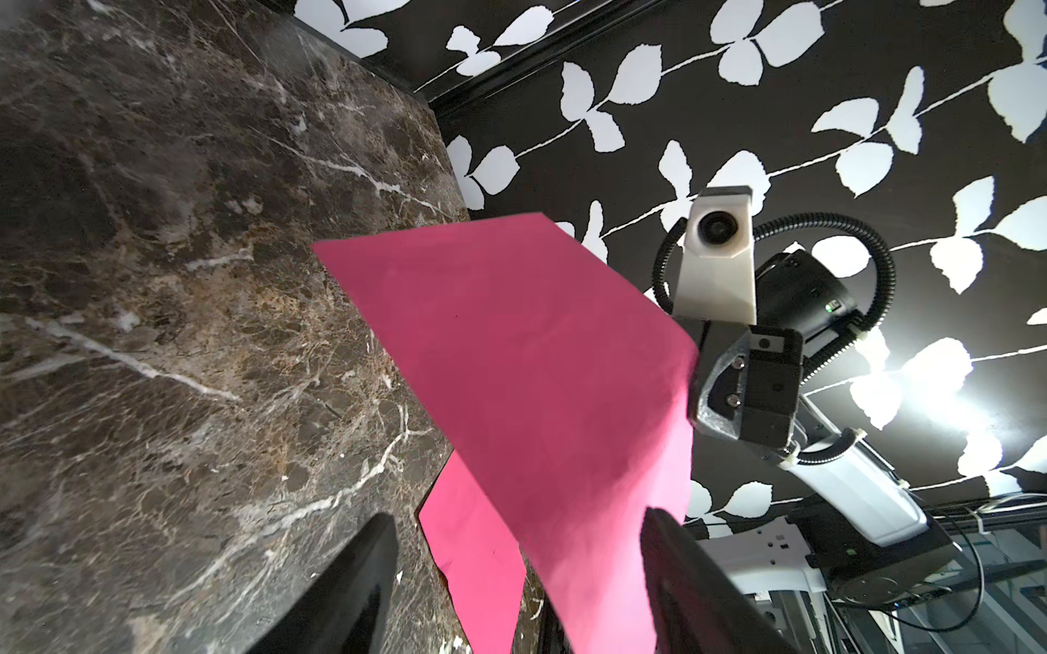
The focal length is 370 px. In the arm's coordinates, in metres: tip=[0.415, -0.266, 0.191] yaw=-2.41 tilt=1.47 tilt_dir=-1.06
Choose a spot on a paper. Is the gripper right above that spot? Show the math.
Paper: pixel (474, 548)
Spot straight below the gripper: (119, 610)
Offset right in the picture ~ 0.276 m
Offset up in the picture ~ 0.107 m
Picture right, in the arm's axes = (cos(yaw), sin(yaw)) = (cos(-2.41), sin(-2.41)) = (-0.744, -0.668)
Picture up, in the arm's axes = (-sin(yaw), cos(yaw)) = (0.668, -0.744)
Move = offset right * picture right + offset up * picture up = 0.276 * (-0.744, -0.668) + 0.107 * (0.668, -0.744) = (-0.134, -0.264) m
Target = tip + move = (0.415, -0.266) + (-0.134, -0.264) = (0.281, -0.530) m
Length of the move = sqrt((-0.134)**2 + (-0.264)**2) = 0.296 m
Lined up (within 0.02 m)? 0.296 >= 0.02, so no
